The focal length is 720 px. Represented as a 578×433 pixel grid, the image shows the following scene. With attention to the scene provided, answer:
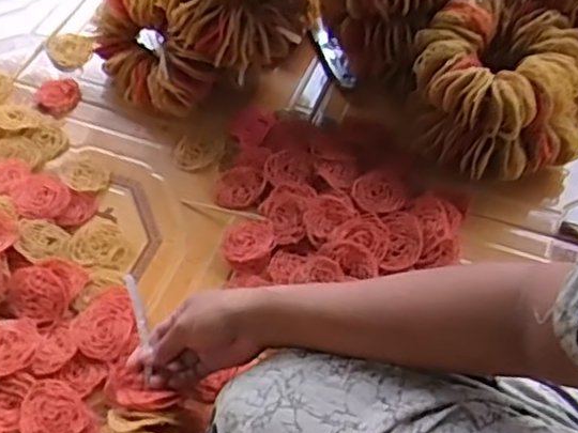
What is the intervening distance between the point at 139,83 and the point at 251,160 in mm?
185

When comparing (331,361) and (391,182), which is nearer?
(331,361)

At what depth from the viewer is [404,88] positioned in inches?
33.86

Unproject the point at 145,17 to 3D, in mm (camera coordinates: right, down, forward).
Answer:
(-174, -241, 867)

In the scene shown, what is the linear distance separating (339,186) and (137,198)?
0.238m

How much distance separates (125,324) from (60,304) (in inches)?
2.95

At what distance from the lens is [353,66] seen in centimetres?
87.9

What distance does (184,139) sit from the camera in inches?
34.53

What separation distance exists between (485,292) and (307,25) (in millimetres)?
552

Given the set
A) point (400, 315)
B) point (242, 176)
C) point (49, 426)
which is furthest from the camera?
point (242, 176)

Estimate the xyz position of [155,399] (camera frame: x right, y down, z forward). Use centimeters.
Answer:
(-11.7, 16.1, 63.7)

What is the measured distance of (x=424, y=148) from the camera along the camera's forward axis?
80.7 cm

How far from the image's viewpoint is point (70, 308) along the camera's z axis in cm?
75.4

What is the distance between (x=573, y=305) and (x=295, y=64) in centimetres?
61.4

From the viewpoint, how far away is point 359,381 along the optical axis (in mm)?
558

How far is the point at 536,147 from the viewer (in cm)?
76.5

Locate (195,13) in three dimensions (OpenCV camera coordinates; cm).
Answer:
(-10.3, -22.3, 78.5)

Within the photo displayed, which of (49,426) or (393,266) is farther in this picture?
(393,266)

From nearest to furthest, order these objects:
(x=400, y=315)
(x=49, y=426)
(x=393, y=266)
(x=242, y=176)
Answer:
(x=400, y=315) → (x=49, y=426) → (x=393, y=266) → (x=242, y=176)

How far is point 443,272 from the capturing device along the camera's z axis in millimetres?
534

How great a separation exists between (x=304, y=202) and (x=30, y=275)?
294 mm

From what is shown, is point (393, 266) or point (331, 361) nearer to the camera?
point (331, 361)

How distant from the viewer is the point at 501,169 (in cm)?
77.5
